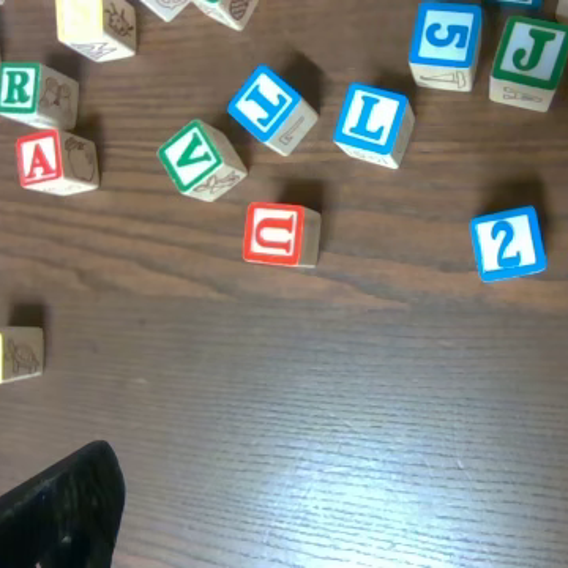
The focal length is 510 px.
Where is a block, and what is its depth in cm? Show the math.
Location: (267, 108)
Edge pixels: (243, 86), (301, 136)
Size in pixels = √((301 - 243)² + (136 - 86)²) = 77 px
Real size ≈ 3.8 cm
Depth = focal length · real size / size in pixels = 510 · 3.8 / 77 = 25.2 cm
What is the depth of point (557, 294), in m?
0.255
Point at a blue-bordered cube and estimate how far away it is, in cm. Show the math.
Location: (505, 231)
Edge pixels: (501, 212), (515, 276)
Size in pixels = √((515 - 501)² + (276 - 212)²) = 66 px
Real size ≈ 3.0 cm
Depth = focal length · real size / size in pixels = 510 · 3.0 / 66 = 23.2 cm
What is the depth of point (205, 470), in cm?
29.8
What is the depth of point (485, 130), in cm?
26.3
